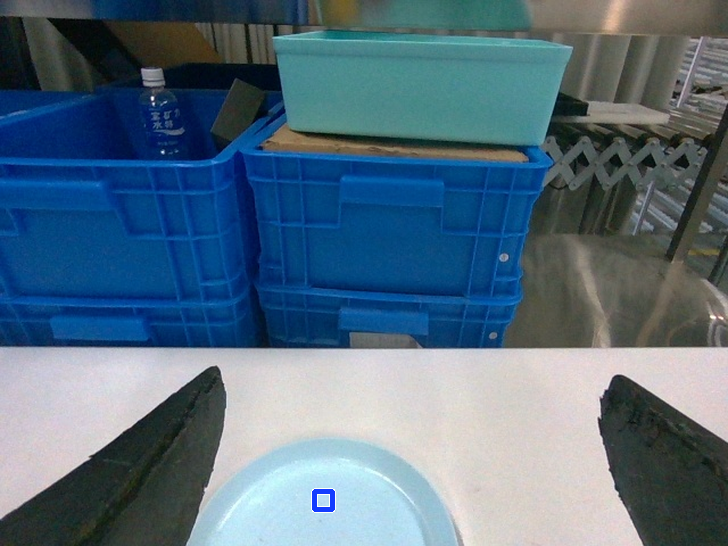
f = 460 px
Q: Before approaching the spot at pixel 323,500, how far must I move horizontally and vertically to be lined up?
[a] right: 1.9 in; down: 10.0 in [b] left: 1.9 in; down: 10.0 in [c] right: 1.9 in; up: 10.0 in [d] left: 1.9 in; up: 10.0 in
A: [b]
